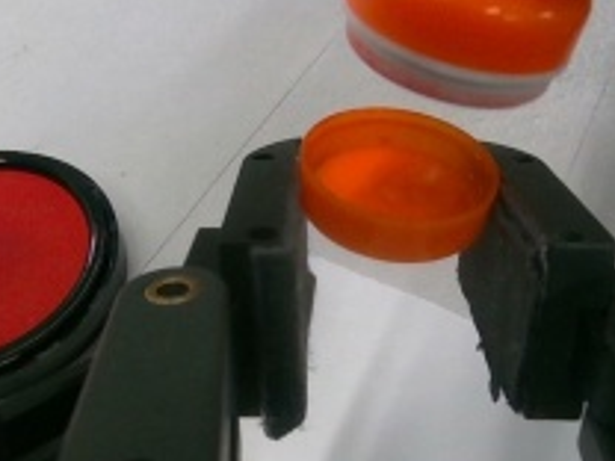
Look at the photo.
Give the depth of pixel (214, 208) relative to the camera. 187 millimetres, roughly.
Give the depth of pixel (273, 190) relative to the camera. 89 millimetres, roughly.
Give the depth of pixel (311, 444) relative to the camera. 148 millimetres, roughly.
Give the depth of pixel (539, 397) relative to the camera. 82 millimetres, roughly.
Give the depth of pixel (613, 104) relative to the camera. 215 millimetres, roughly.
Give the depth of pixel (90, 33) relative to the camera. 231 millimetres, roughly.
